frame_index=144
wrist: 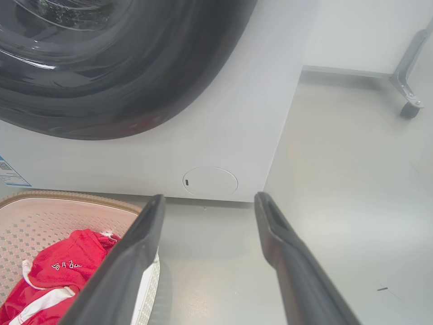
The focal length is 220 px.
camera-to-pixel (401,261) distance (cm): 37
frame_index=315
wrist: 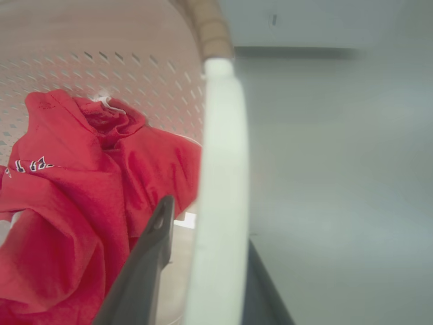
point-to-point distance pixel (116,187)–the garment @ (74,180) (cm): 3
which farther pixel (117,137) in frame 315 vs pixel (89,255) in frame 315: pixel (117,137) in frame 315
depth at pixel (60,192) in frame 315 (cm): 13
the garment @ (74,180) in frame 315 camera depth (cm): 14
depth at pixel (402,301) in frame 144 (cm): 33
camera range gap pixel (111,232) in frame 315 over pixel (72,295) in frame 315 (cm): 3
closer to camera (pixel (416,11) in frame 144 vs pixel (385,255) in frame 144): pixel (385,255) in frame 144
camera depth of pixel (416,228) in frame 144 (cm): 40
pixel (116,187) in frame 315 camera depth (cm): 14
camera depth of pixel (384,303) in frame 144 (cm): 33
